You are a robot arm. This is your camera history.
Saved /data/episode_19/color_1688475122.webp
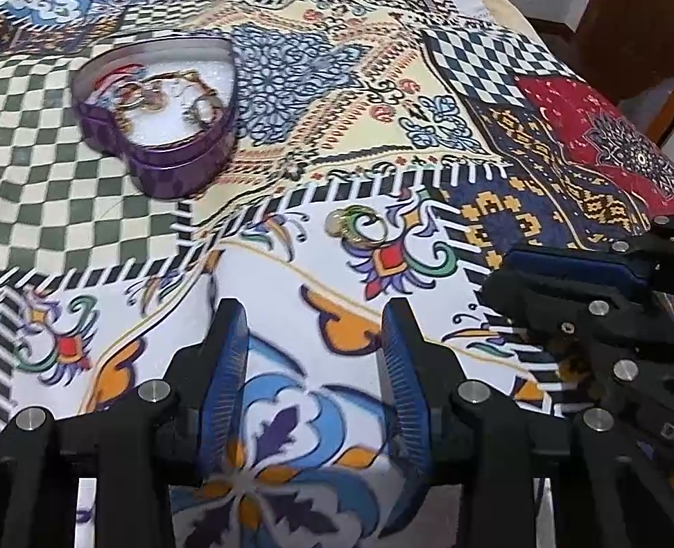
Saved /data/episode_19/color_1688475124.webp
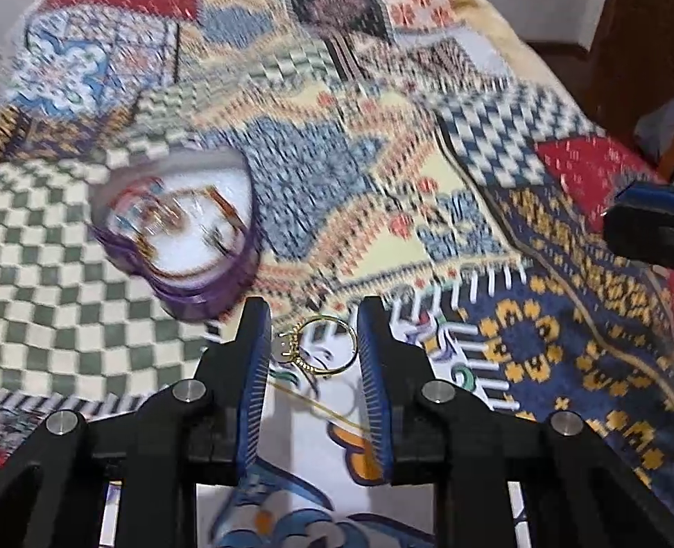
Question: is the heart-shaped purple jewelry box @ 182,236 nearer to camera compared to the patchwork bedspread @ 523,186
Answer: Yes.

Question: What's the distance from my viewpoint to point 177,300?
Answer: Estimated at 210 mm.

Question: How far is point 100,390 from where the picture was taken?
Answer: Roughly 189 mm from the viewpoint.

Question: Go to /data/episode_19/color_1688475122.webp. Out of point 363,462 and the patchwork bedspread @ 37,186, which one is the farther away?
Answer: The patchwork bedspread @ 37,186 is further away.

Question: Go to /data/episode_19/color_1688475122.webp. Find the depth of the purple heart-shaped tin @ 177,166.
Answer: Close to 193 mm.

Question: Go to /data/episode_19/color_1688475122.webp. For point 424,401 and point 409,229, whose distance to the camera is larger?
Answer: My answer is point 409,229.

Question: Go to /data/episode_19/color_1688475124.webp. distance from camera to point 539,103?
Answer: It's about 351 mm away.

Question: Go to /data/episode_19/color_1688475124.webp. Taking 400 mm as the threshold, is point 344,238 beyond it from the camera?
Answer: No.

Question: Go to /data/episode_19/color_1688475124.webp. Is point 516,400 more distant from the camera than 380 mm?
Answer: No.

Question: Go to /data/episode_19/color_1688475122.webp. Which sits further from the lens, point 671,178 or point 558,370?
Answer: Point 671,178, it's more distant.

